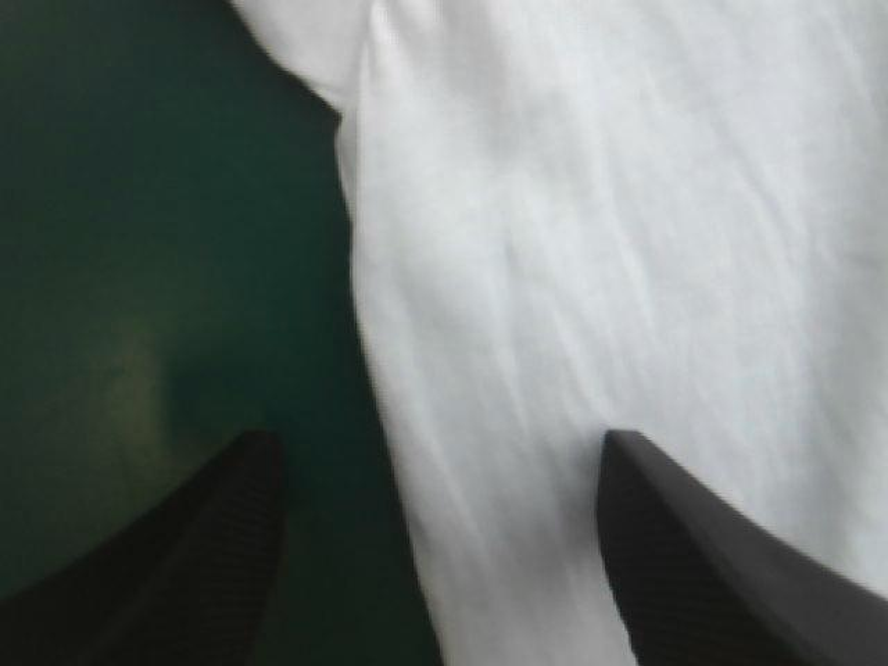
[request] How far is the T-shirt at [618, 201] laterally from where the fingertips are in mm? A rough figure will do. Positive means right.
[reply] +30
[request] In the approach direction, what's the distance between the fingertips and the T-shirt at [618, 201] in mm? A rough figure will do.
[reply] 17
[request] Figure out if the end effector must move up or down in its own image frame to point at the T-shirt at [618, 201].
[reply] up
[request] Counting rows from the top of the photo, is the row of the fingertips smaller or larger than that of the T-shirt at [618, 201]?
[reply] larger
